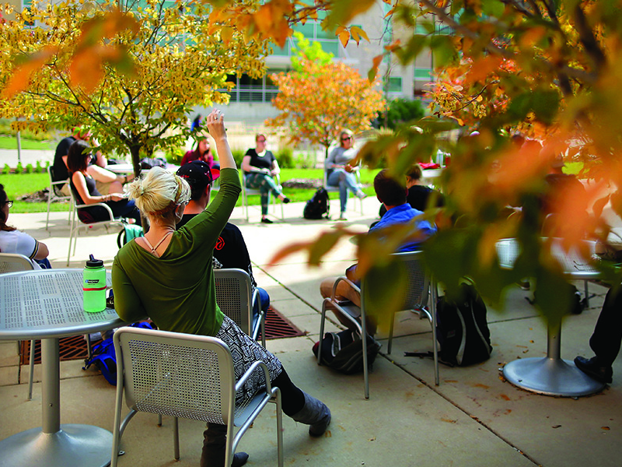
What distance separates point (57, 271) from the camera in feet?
11.8

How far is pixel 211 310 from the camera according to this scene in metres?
2.87

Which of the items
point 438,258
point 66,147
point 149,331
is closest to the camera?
point 438,258

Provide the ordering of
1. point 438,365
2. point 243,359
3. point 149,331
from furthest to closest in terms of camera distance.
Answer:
1. point 438,365
2. point 243,359
3. point 149,331

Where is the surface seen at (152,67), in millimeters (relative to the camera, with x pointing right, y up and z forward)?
(-1226, 1279, 4474)

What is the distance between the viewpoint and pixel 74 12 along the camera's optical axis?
4206 mm

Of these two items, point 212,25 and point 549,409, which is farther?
point 549,409

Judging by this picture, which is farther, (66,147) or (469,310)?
(66,147)

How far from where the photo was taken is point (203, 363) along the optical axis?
2332 mm

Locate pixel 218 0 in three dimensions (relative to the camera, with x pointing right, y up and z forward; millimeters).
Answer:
(-197, 493, 1228)

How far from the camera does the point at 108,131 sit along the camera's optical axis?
4.70 metres

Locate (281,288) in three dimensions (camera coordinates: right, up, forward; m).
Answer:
(-0.31, -0.59, 6.24)

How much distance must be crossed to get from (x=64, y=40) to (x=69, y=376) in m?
2.37

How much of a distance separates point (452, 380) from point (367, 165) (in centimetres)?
324

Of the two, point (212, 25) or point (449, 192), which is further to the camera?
point (212, 25)

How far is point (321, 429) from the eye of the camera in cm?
331

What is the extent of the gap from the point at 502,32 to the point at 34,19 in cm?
443

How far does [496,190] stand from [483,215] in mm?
108

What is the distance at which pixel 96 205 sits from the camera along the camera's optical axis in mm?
6978

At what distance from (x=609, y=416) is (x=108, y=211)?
5533 millimetres

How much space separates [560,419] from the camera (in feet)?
11.6

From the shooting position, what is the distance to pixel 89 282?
287 centimetres

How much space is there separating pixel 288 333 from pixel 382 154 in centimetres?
397
